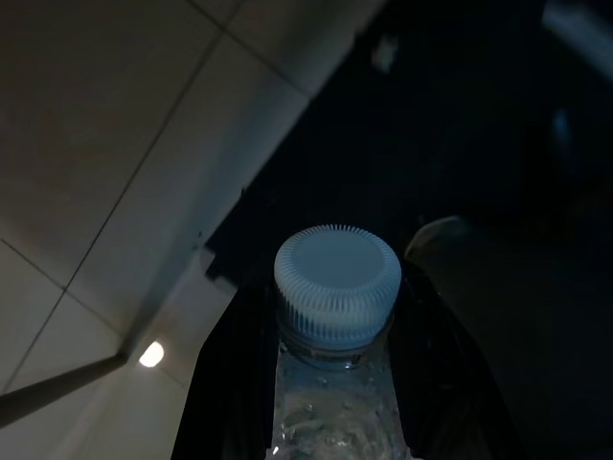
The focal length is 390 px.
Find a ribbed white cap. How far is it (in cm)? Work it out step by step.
Pixel: (337, 272)
Opposite edges: (278, 287), (398, 287)
Span in the image = 398 - 278 = 120 px
True span: about 2.5 cm
Depth = focal length * true span / span in the image = 390 * 2.5 / 120 = 8.1 cm
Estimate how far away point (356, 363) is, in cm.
8.6
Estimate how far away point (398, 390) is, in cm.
8.3
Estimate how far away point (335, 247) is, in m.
0.09
